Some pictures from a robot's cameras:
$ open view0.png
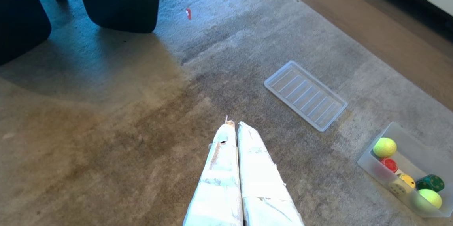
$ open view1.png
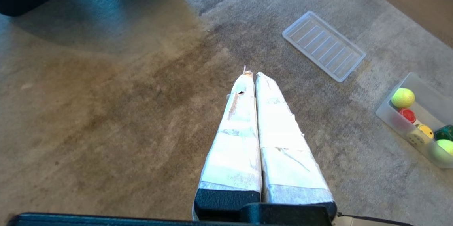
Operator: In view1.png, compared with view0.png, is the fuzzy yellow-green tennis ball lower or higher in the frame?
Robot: higher
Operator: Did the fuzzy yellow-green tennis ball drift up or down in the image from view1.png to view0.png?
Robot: down
